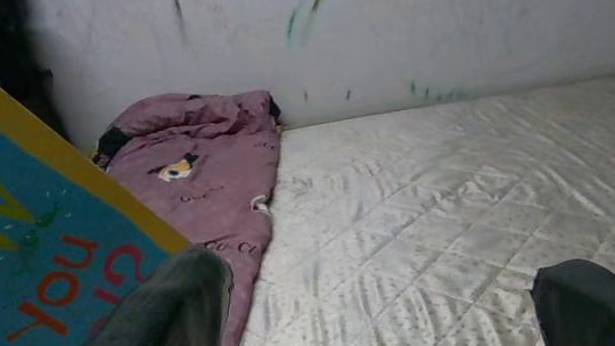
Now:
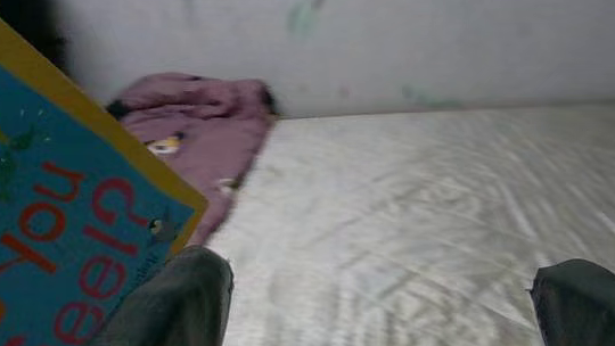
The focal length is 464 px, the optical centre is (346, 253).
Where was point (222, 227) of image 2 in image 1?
[272, 246]
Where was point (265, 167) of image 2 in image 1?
[292, 180]
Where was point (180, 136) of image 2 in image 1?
[190, 158]
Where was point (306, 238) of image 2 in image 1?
[367, 246]
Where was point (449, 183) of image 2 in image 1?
[491, 173]
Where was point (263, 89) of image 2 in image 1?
[269, 99]
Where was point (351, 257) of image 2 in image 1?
[423, 259]
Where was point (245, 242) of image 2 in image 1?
[303, 259]
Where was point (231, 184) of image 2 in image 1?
[265, 201]
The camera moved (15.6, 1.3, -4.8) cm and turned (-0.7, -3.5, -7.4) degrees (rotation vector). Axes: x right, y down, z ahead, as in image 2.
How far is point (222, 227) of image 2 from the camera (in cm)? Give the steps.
In image 1: (272, 246)
Lens distortion: small
Without the rotation = (272, 246) rotated by (0.7, 3.5, 7.4) degrees = (303, 233)
Parallax in x = 303 − 222 = 81 px
Pixels from centre = 303 − 346 = -43 px
Depth = (focal length × move right − pixels from centre × move ahead) / parallax = (464 × 15.6 − (-43) × (-4.8)) / 81 = (7238.4 − 206.4) / 81 = 7032 / 81 = 86.8 cm
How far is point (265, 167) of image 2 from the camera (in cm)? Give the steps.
In image 1: (292, 180)
Lens distortion: small
Without the rotation = (292, 180) rotated by (0.7, 3.5, 7.4) degrees = (331, 170)
Parallax in x = 331 − 265 = 66 px
Pixels from centre = 331 − 346 = -15 px
Depth = (focal length × move right − pixels from centre × move ahead) / parallax = (464 × 15.6 − (-15) × (-4.8)) / 66 = (7238.4 − 72) / 66 = 7166.4 / 66 = 108.6 cm
